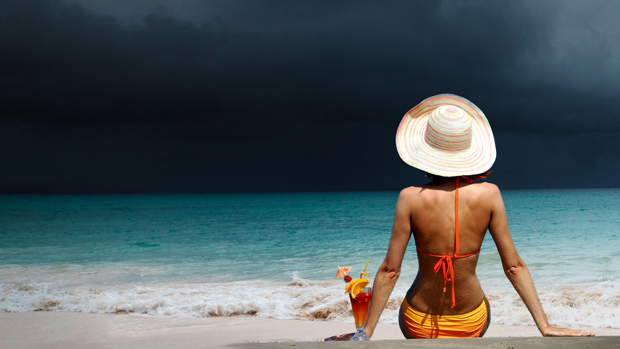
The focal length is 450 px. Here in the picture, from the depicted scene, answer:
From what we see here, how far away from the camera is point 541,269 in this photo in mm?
9258

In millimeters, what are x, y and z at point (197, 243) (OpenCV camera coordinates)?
(-4091, 2500, 16312)

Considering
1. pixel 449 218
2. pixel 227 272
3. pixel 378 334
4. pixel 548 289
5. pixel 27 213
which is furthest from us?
pixel 27 213

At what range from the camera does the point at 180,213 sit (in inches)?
1467

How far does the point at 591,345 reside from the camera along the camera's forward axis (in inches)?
66.3

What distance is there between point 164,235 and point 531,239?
14.6 m

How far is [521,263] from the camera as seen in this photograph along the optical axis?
2139 millimetres

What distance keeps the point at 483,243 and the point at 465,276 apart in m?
11.9

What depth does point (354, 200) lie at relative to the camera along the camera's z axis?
64.2 m

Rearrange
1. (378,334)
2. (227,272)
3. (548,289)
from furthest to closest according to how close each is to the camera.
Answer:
(227,272) > (548,289) > (378,334)

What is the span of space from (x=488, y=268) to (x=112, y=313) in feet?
23.3

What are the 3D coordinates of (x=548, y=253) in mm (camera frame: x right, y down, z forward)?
(6137, 2028, 11586)

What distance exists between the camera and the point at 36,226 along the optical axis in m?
24.7

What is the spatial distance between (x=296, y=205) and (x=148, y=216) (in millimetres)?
19566

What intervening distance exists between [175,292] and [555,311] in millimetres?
5815

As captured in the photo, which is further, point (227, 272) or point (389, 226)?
point (389, 226)

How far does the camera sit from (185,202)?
66.8 metres

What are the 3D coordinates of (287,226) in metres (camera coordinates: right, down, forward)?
(-1.16, 2.71, 23.28)

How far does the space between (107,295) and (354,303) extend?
6349mm

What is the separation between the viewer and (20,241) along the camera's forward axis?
17406 millimetres

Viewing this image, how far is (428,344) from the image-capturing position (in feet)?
5.70

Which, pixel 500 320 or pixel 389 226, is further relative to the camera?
pixel 389 226

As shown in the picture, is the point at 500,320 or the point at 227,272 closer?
the point at 500,320
